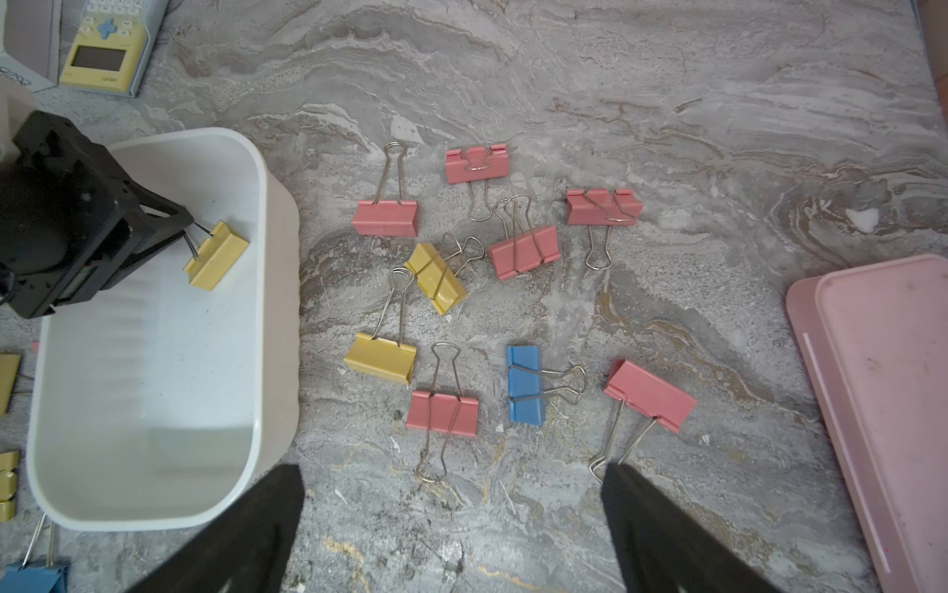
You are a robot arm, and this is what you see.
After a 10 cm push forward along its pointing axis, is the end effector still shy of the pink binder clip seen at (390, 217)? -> yes
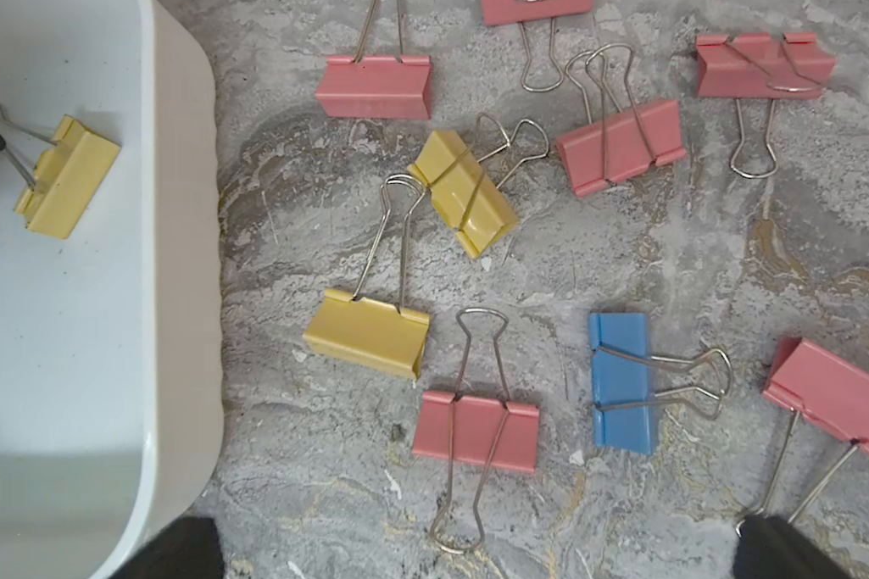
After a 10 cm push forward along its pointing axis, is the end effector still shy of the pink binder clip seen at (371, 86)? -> yes
